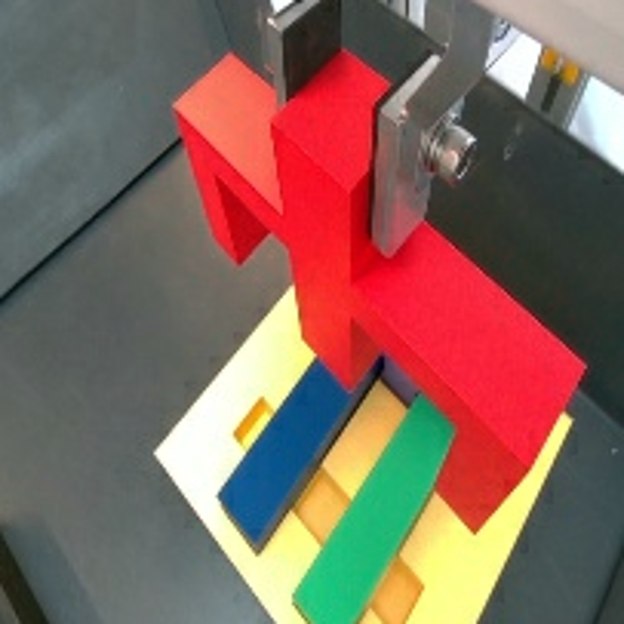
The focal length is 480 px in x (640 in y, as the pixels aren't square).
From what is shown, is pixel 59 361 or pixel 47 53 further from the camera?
pixel 47 53

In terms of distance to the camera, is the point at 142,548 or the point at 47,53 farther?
the point at 47,53

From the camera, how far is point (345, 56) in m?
0.146

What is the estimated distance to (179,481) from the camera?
0.359 metres

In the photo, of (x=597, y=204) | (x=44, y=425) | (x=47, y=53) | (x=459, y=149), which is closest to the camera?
(x=459, y=149)

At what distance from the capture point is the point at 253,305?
47.4 cm

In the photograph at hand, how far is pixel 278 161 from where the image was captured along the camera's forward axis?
147 mm

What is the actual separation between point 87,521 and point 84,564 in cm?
2.5

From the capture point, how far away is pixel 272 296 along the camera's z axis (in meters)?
0.478

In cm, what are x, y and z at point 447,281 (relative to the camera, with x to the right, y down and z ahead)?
(4.3, -0.7, 15.2)

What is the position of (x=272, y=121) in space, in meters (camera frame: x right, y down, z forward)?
(-0.011, -0.041, 0.137)

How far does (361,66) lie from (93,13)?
0.473 metres

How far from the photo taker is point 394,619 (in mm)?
341

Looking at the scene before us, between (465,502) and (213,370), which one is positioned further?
(213,370)

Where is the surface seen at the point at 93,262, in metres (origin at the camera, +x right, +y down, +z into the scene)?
(-0.225, -0.038, 0.497)

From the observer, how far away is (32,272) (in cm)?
49.5

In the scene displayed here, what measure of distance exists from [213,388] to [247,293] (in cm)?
11.2

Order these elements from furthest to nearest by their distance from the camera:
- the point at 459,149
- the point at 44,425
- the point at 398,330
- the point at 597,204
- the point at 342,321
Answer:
the point at 44,425
the point at 597,204
the point at 342,321
the point at 398,330
the point at 459,149

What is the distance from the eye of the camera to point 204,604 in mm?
376

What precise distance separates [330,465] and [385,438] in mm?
45

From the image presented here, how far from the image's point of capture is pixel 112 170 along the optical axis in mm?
521

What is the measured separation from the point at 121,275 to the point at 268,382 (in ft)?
0.663

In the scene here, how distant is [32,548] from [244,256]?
0.292m
